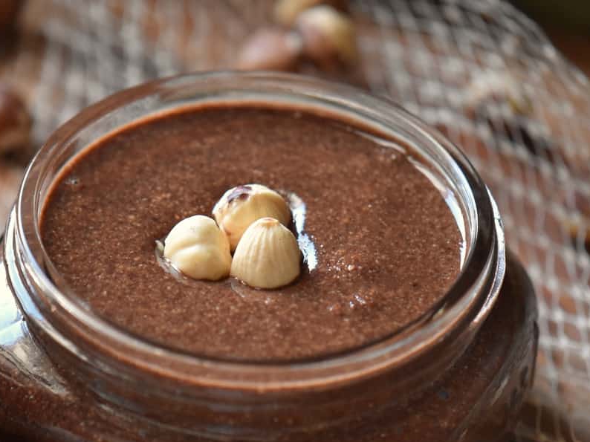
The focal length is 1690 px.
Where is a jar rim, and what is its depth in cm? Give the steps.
Location: (254, 374)
Edges: (8, 238), (504, 238)
Size in the image = 504 - 8 = 496 px
Real size ≈ 8.2 cm
Depth = focal length × real size / size in the image = 1690 × 8.2 / 496 = 27.9 cm
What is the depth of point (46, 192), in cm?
29.5
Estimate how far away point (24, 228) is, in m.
0.280
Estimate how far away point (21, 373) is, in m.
0.278
